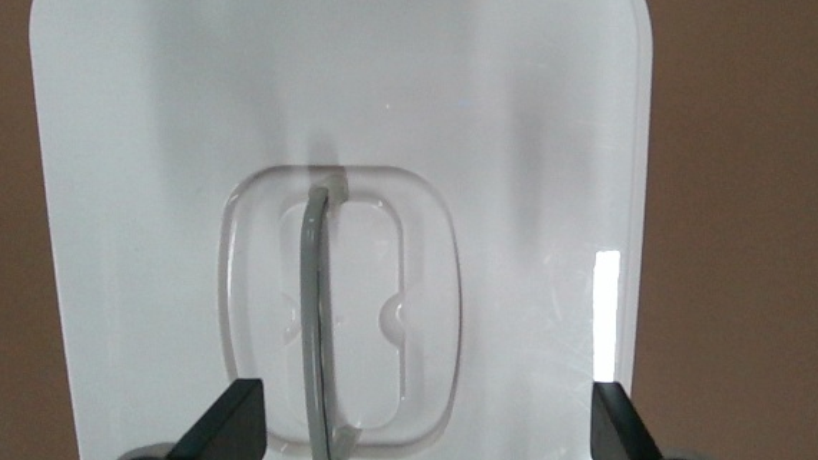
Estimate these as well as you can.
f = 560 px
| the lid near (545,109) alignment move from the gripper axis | Right: 2 inches; up: 4 inches. |
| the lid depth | 8 inches. |
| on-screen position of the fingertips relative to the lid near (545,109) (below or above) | Below. |
